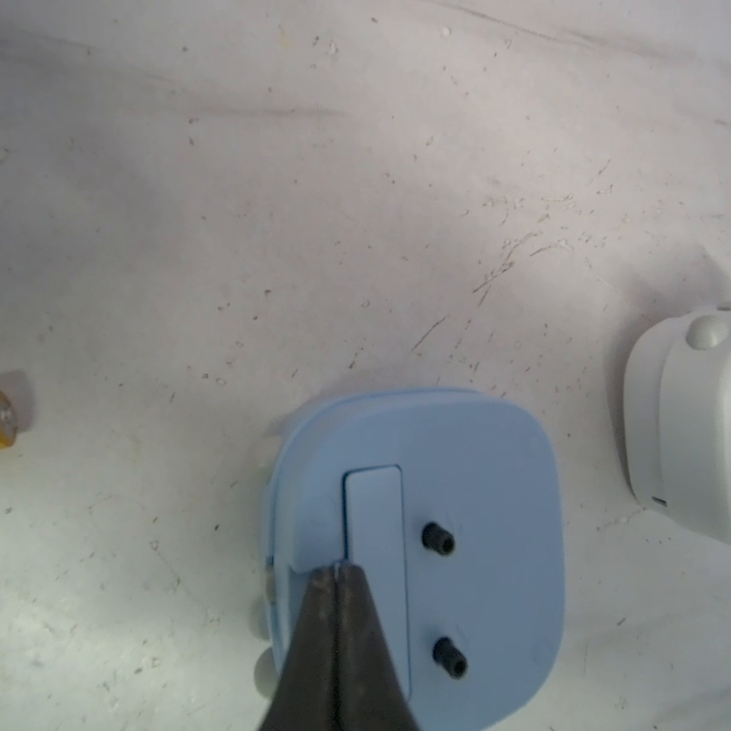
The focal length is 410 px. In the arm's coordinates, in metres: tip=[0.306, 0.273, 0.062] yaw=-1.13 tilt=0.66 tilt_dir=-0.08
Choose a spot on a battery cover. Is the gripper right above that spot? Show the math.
Battery cover: pixel (373, 507)
Where the gripper would land: (286, 532)
Gap right in the picture ≈ 0.011 m
Gap up in the picture ≈ 0.017 m
Picture right, in the arm's axes = (cos(yaw), sin(yaw)) = (cos(-1.13), sin(-1.13)) = (0.427, -0.904)
Picture up, in the arm's axes = (-sin(yaw), cos(yaw)) = (0.904, 0.427)
Move = gap right × picture right + gap up × picture up = 0.011 × (0.427, -0.904) + 0.017 × (0.904, 0.427) = (0.020, -0.003) m
New position = tip + move = (0.306, 0.273) + (0.020, -0.003) = (0.326, 0.270) m
Distance to move = √(0.020² + (-0.003)²) = 0.02022 m
Lined up (within 0.02 m)? 0.02022 ≥ 0.02, so no
